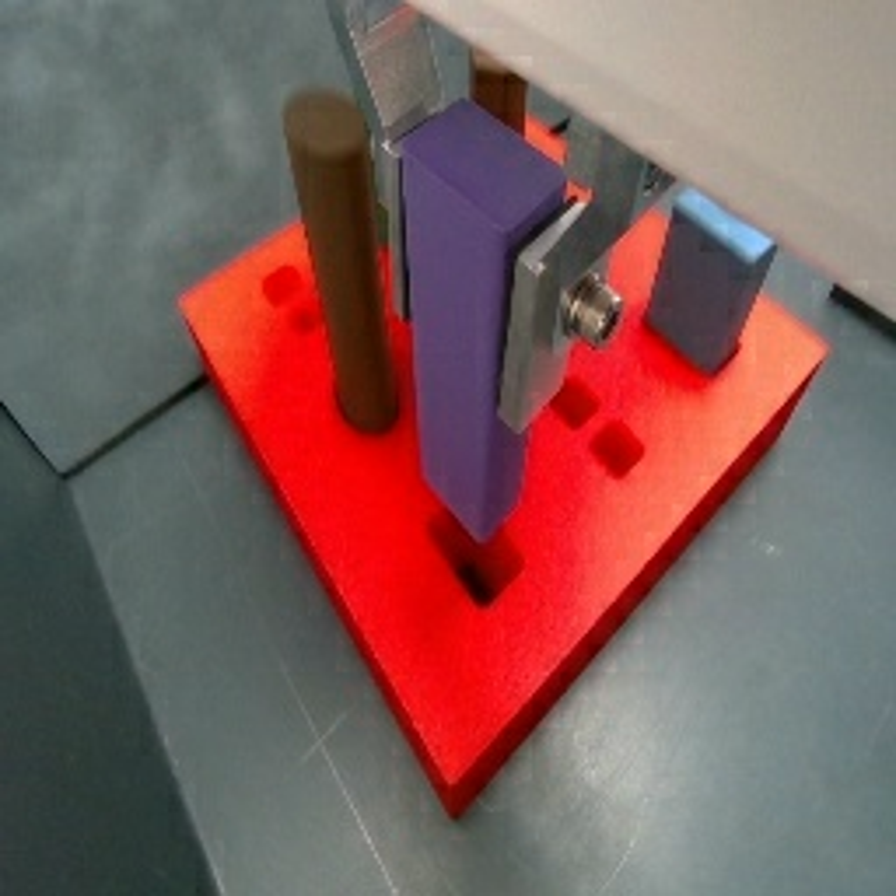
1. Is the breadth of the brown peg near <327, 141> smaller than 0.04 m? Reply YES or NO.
YES.
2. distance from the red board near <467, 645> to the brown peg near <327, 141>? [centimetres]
13.6 cm.
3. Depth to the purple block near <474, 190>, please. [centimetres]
11.5 cm.
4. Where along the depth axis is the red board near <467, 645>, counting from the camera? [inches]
7.9 in.
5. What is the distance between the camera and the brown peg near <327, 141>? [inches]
6.5 in.
